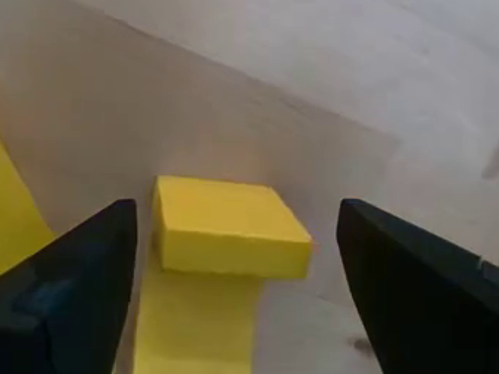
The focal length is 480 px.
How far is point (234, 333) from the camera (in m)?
0.109
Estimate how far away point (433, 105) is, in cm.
11.9
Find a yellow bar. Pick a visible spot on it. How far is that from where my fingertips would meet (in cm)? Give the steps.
Where the fingertips would meet: pixel (243, 222), depth ≈ 10.9 cm
Yellow bar: pixel (227, 231), depth ≈ 9.2 cm
Forward = object depth − fingertip depth = 9.2 − 10.9 = -1.7 cm
Right of the fingertips ≈ -0.5 cm
Down from the fingertips ≈ -0.1 cm
Straight-line distance = √(forward² + right² + down²) = √((-1.7)² + (-0.5)² + (-0.1)²) = 1.8 cm
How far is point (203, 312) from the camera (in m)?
0.107
